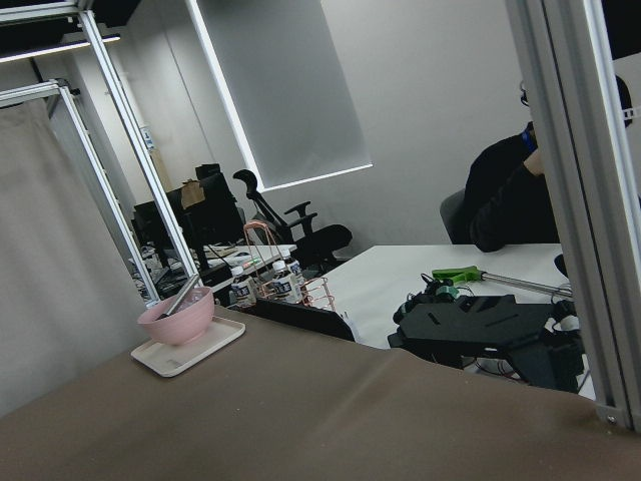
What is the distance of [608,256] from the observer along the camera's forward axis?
1.351ft

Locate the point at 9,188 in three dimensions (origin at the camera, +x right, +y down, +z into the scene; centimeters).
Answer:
(-113.9, -18.3, 168.4)

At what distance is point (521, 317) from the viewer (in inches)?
27.93

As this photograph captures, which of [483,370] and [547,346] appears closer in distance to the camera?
[547,346]

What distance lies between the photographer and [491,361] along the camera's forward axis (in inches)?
30.11

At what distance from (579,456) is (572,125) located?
32.3 cm

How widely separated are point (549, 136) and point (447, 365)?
0.454 m

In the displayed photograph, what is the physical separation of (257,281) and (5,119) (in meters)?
1.183

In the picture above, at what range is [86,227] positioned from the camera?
1.820 metres

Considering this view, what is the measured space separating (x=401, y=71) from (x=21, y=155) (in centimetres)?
218.0

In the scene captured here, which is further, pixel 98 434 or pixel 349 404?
pixel 98 434

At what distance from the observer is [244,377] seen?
88.8 centimetres

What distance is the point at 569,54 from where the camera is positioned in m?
0.375

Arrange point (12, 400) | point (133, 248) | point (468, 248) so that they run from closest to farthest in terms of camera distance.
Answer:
point (468, 248) < point (12, 400) < point (133, 248)

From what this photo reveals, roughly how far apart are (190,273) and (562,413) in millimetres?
1113

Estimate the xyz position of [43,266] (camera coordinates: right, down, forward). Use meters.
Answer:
(-1.044, 0.101, 1.735)

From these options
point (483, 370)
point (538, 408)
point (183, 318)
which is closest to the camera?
point (538, 408)

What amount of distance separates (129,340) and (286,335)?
113.8 centimetres

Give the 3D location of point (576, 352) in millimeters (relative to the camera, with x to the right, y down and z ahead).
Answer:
(358, 159, 650)

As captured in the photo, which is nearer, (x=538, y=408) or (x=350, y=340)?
(x=538, y=408)

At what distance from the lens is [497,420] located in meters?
0.548

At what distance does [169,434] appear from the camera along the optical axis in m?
0.785

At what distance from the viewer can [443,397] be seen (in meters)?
0.624
